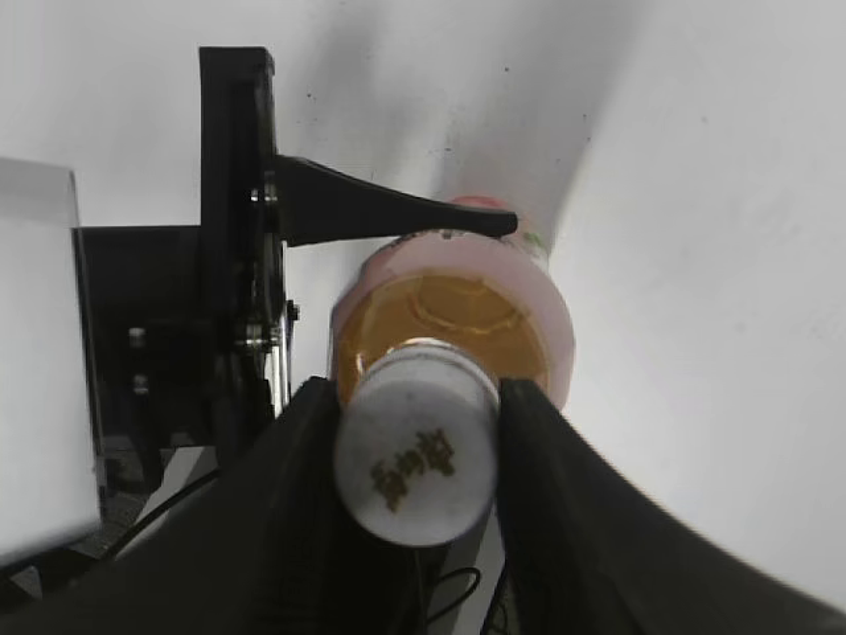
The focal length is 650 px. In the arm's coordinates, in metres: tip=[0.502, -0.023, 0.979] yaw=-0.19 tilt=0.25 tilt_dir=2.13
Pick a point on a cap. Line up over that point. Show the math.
Cap: at (417, 463)
Going straight down, the gripper lands at: (420, 429)
Gap right in the image ≈ 0.001 m
Gap up in the image ≈ 0.000 m
Image right, in the arm's axes = (cos(yaw), sin(yaw)) = (cos(-0.19), sin(-0.19)) = (0.982, -0.189)
Image up, in the arm's axes = (-sin(yaw), cos(yaw)) = (0.189, 0.982)
Move = gap right × image right + gap up × image up = 0.001 × (0.982, -0.189) + 0.000 × (0.189, 0.982) = (0.001, 0.000) m
New position = tip + move = (0.502, -0.023) + (0.001, 0.000) = (0.503, -0.023) m
Distance to move = √(0.001² + 0.000²) = 0.001 m
Lined up to begin with (within 0.02 m)? 0.001 < 0.02, so yes
